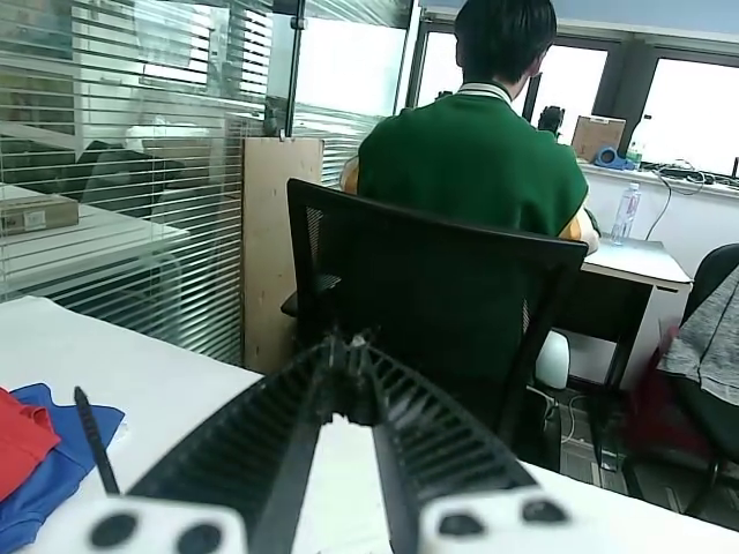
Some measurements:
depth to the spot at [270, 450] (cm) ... 9.2
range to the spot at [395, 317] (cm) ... 93.1
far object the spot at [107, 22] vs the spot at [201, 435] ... spot at [107, 22]
